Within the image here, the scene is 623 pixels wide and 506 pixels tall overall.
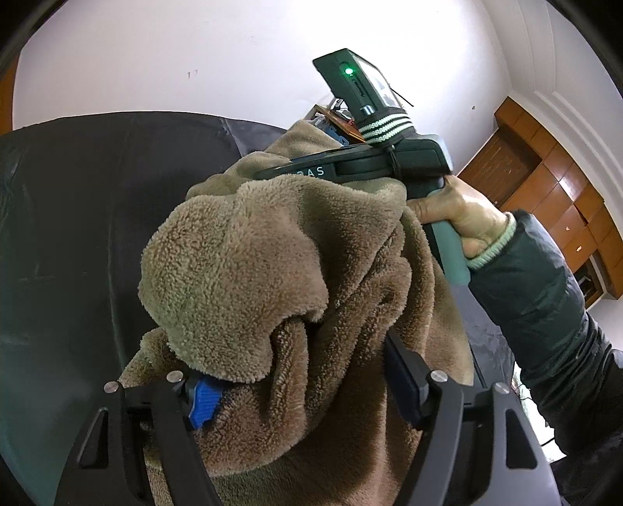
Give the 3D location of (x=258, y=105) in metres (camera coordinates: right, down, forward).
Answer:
(-0.283, -0.910, 1.115)

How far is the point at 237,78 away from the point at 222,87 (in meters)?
0.09

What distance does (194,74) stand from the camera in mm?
766

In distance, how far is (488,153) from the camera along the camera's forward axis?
100.98 inches

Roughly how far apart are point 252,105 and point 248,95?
0.08m

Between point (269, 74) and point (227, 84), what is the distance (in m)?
0.23

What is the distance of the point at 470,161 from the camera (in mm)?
2855

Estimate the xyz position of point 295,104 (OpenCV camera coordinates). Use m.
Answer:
(-0.076, -0.983, 1.224)

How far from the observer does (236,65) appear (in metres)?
0.84

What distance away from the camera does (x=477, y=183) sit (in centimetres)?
280.1

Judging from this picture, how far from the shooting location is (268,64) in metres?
0.90

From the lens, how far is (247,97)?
1.04 metres

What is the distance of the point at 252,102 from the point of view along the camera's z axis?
108.1cm

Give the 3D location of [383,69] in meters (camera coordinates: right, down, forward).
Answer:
(0.538, -1.381, 1.186)

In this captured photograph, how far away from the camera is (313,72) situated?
3.474ft
